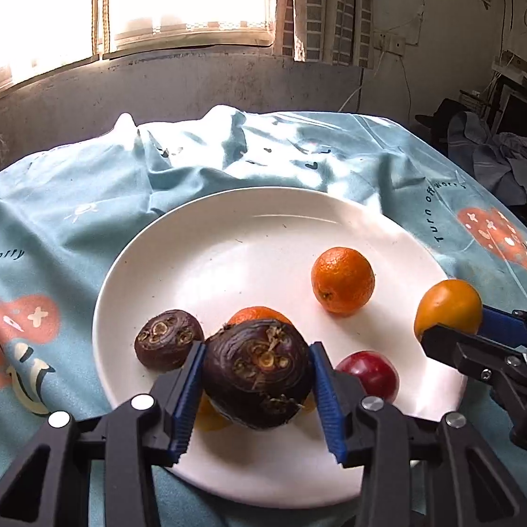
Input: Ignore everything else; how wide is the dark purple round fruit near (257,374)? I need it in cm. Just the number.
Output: 4.1
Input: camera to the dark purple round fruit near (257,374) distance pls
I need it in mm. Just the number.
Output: 96
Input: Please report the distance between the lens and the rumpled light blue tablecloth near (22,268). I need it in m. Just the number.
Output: 0.196
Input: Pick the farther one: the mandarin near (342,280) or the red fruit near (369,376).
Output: mandarin
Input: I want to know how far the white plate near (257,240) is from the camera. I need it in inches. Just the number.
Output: 9.8
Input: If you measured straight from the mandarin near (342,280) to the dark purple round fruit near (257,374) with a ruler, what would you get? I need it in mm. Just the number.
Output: 102
